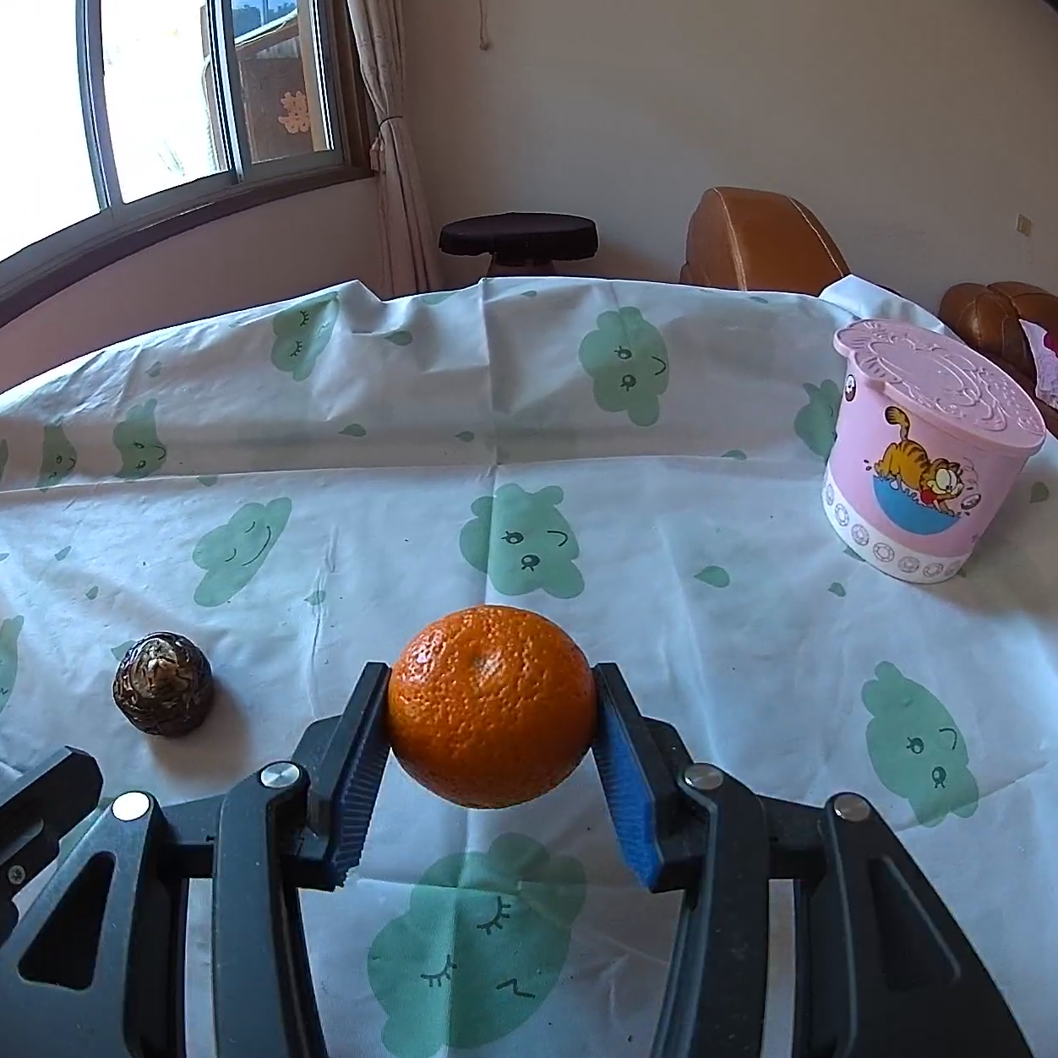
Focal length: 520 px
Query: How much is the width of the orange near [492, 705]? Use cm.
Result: 4.2 cm
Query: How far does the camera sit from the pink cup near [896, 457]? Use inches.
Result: 5.7 in
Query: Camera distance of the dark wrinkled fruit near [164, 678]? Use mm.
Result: 139 mm
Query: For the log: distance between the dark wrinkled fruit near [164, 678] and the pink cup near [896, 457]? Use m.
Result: 0.264 m
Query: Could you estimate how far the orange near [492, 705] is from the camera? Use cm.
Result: 9.5 cm
